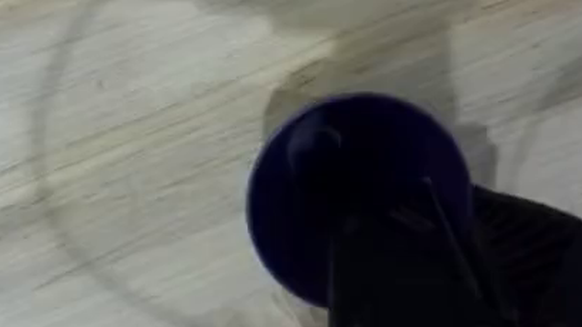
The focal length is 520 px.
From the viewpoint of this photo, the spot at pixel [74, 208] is two hundred seventy-six millimetres away.
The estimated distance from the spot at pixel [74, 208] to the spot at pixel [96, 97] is fifty-nine millimetres.
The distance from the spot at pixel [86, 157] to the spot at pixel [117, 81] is forty-two millimetres.
